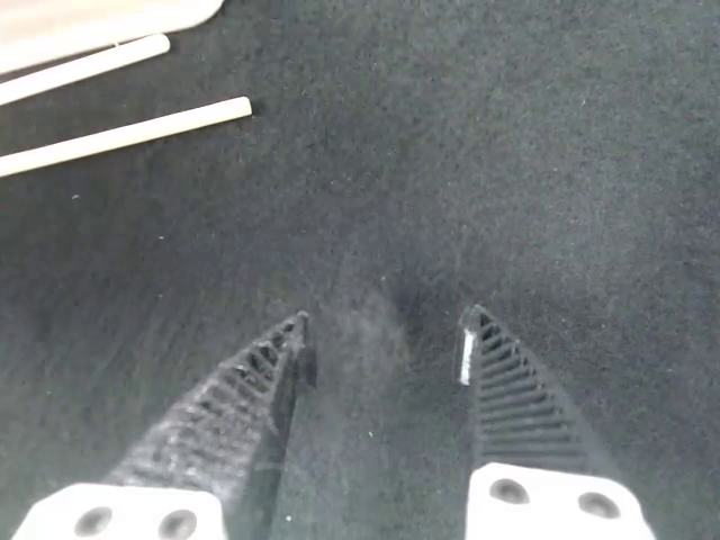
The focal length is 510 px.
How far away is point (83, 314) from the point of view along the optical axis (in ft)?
0.56

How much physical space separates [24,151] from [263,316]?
0.10 m

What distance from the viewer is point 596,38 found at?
0.550ft

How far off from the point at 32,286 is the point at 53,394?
37 mm

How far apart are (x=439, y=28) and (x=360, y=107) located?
37 millimetres

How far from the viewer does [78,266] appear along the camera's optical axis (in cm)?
17.1

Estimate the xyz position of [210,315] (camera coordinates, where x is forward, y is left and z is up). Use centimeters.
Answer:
(16.6, 4.6, -1.7)

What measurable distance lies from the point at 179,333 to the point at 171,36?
103 mm

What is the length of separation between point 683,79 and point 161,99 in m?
0.17

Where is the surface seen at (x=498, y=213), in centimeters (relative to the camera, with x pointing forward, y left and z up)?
(16.3, -4.6, 1.6)

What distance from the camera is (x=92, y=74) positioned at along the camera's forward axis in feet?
0.58

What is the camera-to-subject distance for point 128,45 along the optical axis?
0.583 ft

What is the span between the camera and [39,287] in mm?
171

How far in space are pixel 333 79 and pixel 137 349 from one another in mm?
110

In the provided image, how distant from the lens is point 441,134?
168 mm

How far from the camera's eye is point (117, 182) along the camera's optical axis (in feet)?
0.57

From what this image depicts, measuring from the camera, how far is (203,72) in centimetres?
17.6

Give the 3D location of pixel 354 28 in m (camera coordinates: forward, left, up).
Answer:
(0.174, -0.001, 0.079)
